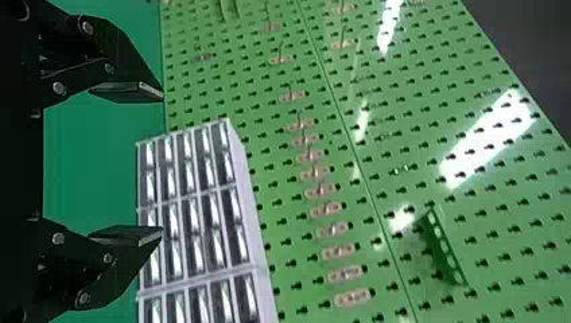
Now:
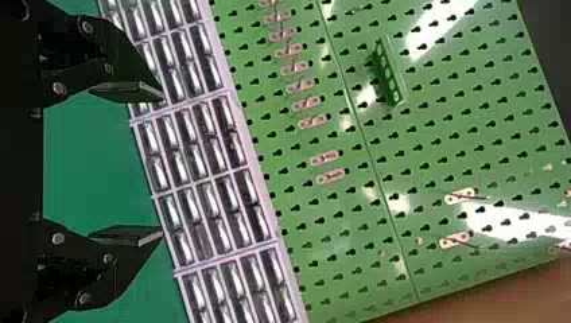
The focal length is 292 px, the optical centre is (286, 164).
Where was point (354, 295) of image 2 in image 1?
out of view
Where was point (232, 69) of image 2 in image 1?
[262, 224]
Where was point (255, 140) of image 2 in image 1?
[281, 315]
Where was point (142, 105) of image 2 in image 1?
[154, 274]
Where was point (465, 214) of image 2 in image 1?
out of view
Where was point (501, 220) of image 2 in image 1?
out of view
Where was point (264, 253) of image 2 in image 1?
out of view
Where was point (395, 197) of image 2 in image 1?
out of view
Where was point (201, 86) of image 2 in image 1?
[224, 258]
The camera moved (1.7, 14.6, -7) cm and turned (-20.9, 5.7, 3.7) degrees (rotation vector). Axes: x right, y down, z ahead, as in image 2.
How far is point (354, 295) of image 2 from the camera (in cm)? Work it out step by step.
In image 1: out of view, so can't triangulate
Estimated depth: about 73.3 cm
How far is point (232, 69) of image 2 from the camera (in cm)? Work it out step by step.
In image 1: (262, 224)
Lens distortion: small
With the camera's turn undone = (262, 224) rotated by (20.9, -5.7, -3.7) degrees = (233, 119)
Shift in y = 119 - 69 = 50 px
Pixels from centre = 119 - 164 = -45 px
Depth = (focal length * move down - pixels from centre * move ahead) / shift = (292 * 14.6 - (-45) * (-7)) / 50 = (4263.2 - 315) / 50 = 3948.2 / 50 = 79.0 cm
